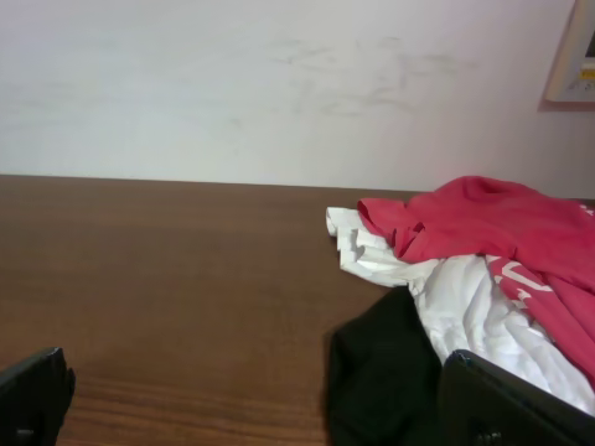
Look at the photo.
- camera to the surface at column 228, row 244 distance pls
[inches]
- about 18.3 inches
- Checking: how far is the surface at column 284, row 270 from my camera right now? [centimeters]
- about 42.6 centimeters
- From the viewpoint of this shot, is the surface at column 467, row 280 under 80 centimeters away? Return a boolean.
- true
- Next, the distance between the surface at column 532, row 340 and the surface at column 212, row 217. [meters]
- about 0.364 meters
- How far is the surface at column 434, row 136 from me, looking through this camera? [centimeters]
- about 59.4 centimeters
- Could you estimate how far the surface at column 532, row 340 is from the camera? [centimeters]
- about 31.1 centimeters
